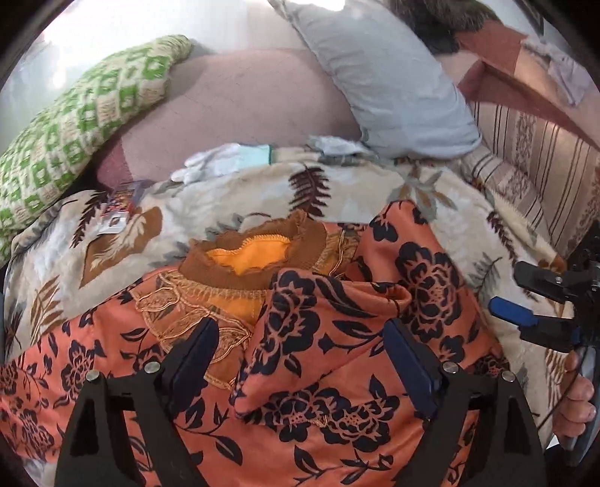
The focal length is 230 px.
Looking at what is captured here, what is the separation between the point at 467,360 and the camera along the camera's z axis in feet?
0.464

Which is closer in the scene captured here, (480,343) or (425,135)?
(480,343)

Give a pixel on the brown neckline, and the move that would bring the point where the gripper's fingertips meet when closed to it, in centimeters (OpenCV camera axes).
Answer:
[255,259], offset (-4.5, -3.3, 10.5)

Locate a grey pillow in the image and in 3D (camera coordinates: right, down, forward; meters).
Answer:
[383,75], at (0.151, -0.326, 0.295)

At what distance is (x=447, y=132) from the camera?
0.362m

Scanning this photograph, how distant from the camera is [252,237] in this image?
252mm

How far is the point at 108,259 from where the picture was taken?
23.4 centimetres

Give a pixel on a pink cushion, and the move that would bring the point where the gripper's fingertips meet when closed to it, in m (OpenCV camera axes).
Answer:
[244,101], offset (-0.101, -0.323, 0.216)

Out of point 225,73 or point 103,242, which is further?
point 225,73

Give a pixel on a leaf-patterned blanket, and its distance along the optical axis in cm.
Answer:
(233,195), 32.3 cm

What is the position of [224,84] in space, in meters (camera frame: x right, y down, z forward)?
(-0.139, -0.322, 0.322)

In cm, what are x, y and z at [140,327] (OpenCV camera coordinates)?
(-15.3, 6.8, 17.7)

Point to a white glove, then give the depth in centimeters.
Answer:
(221, 163), 36.1 centimeters

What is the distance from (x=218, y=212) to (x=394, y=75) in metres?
0.406

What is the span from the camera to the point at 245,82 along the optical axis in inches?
13.13

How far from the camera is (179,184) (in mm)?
341

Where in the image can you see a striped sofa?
(536,165)

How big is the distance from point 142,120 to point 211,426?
46.1 cm

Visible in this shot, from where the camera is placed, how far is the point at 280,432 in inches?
5.69

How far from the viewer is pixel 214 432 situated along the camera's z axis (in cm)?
13.8

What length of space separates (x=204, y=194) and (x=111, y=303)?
0.211 metres

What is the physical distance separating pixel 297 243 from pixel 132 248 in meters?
0.223

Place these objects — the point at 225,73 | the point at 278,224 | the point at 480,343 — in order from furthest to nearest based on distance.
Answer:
the point at 225,73 > the point at 278,224 > the point at 480,343
